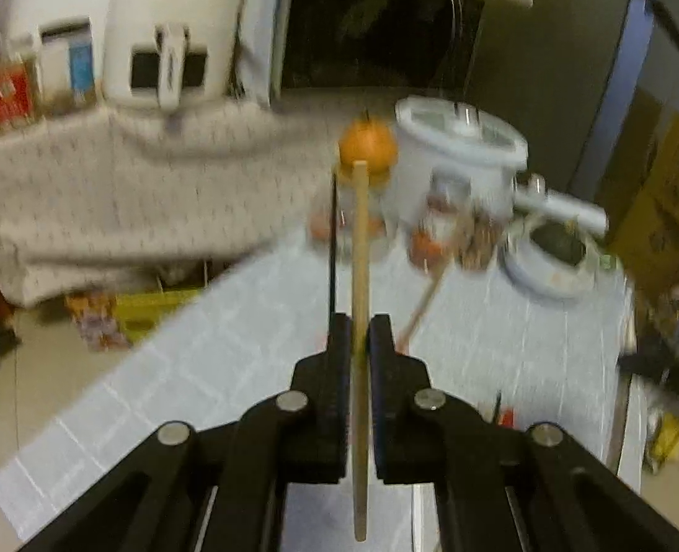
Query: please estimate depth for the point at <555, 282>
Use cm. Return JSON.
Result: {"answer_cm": 50.8}
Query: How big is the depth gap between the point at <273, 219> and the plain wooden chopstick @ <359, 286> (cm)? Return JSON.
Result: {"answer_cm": 59.0}
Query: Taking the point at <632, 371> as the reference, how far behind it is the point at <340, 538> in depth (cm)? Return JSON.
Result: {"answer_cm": 10.0}
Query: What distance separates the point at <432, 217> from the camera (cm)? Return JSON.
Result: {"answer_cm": 50.8}
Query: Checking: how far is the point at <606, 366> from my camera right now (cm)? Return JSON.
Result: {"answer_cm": 45.2}
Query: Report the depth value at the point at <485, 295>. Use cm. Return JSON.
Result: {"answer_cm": 54.5}
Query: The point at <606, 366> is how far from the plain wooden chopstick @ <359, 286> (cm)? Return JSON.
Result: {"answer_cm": 51.6}
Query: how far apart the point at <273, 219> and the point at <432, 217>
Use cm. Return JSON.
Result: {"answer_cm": 33.9}
